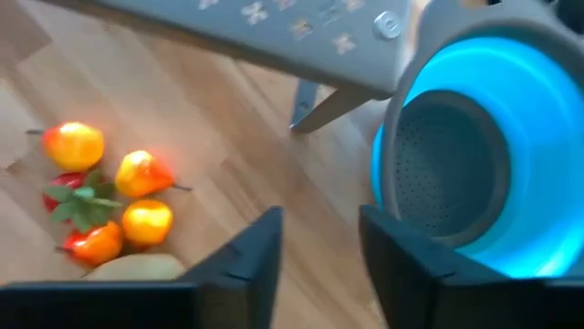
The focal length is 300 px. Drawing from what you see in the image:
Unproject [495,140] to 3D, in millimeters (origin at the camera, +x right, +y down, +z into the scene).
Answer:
(181, -23, 270)

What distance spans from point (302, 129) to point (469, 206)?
0.170 m

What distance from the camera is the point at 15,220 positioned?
0.191 m

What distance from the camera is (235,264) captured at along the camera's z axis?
6.3 centimetres

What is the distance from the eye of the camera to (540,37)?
205 millimetres

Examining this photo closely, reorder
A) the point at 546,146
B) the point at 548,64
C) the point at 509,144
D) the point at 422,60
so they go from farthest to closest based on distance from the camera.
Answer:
the point at 509,144, the point at 546,146, the point at 548,64, the point at 422,60

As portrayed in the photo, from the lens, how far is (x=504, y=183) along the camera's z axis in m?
0.266

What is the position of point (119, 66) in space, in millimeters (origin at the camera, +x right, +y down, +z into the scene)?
(-126, -70, 207)

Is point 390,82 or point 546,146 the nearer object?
point 390,82

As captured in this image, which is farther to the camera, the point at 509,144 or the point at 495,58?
the point at 509,144

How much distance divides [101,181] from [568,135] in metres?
0.349

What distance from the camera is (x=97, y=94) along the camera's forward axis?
0.668 feet

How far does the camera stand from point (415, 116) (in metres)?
0.258

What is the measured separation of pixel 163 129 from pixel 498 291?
217 millimetres

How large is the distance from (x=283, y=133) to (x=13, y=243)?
0.637ft

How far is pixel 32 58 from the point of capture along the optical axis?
0.195 metres

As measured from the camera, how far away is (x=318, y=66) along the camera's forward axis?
102 millimetres

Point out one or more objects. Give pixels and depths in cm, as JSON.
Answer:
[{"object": "blue bowl", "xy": [474, 156], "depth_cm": 27.0}]
